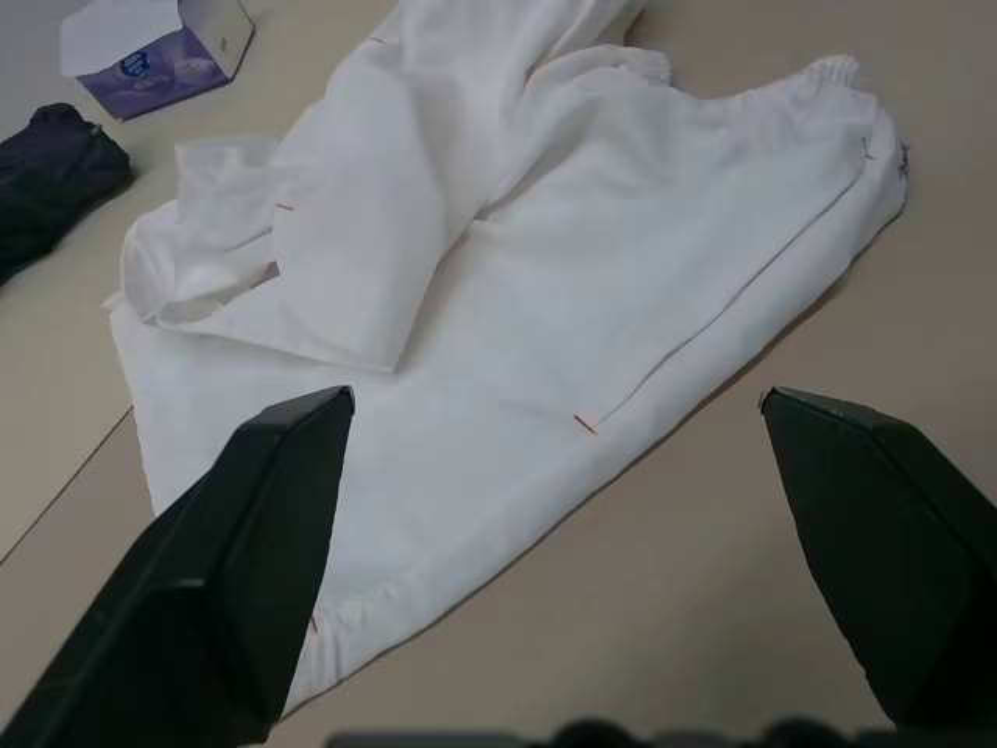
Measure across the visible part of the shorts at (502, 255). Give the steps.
True size: about 32.5 cm
Opposite edges: (150, 486), (759, 88)
Size in the image = sqrt((759 - 150)^2 + (486 - 88)^2) = 728 px
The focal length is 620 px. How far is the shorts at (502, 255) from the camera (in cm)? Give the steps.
Depth = focal length * true size / size in the image = 620 * 32.5 / 728 = 27.7 cm
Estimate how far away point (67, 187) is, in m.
0.446
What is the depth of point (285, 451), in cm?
7.3
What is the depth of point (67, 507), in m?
0.293
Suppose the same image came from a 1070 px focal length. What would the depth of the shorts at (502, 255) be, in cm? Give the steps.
Depth = focal length * true size / size in the image = 1070 * 32.5 / 728 = 47.8 cm
